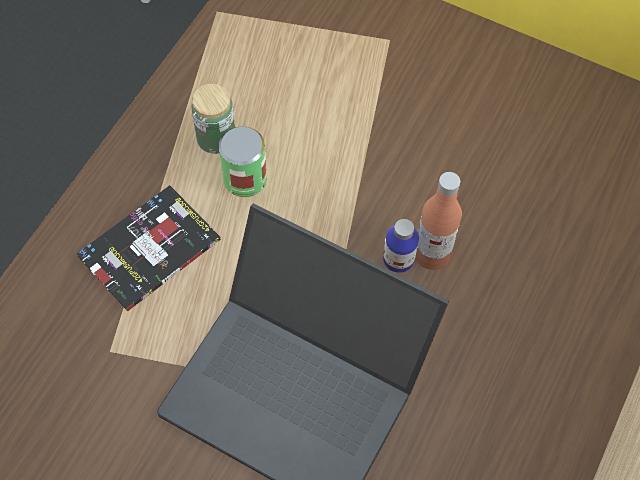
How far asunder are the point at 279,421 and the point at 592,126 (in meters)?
0.77

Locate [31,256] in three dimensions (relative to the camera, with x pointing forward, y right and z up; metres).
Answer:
(1.674, -0.470, -0.027)

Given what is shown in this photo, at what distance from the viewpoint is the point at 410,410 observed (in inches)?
61.45

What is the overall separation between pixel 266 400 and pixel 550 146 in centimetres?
67.2

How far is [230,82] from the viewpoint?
184.0 centimetres

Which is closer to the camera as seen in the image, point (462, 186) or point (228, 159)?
point (228, 159)

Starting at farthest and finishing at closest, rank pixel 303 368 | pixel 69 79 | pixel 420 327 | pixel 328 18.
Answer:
pixel 69 79 > pixel 328 18 > pixel 303 368 > pixel 420 327

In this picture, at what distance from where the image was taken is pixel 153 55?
294.1 centimetres

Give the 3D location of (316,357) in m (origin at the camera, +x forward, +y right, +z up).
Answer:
(1.584, -0.005, -0.181)

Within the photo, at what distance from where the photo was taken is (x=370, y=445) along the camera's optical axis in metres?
1.52

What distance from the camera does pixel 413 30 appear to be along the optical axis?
1.90 meters

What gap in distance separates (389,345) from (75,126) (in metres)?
1.58

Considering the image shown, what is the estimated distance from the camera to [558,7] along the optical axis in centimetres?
180.6

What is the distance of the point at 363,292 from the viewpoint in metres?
1.49

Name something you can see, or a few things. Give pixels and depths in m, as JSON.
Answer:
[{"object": "can", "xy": [243, 161], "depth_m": 1.634}, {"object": "book", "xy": [148, 247], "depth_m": 1.671}]

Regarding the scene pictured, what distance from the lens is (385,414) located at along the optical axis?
154.4 centimetres

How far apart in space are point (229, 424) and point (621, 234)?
0.72 m

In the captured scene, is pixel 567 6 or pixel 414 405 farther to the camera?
pixel 567 6
